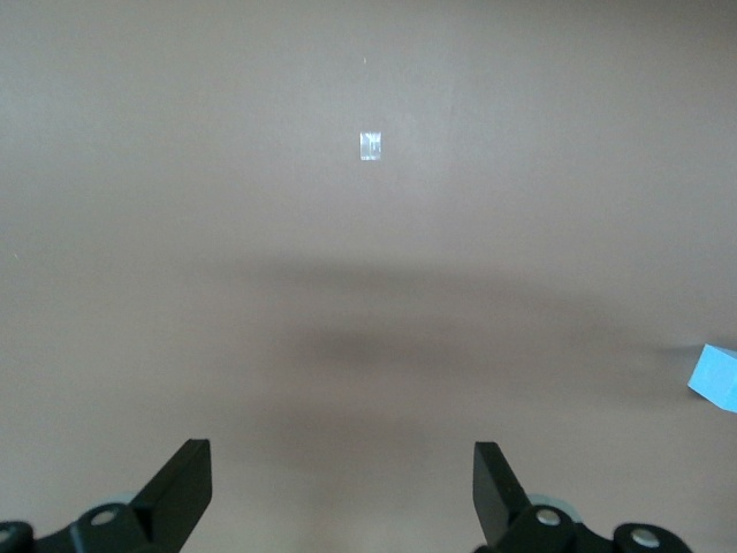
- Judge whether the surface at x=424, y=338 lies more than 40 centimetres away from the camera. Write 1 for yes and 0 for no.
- 1
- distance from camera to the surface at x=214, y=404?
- About 59.8 centimetres.
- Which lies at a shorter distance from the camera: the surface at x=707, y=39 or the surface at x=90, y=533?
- The surface at x=90, y=533.
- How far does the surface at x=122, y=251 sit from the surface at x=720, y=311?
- About 74.2 centimetres.
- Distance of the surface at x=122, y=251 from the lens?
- About 55.8 centimetres.
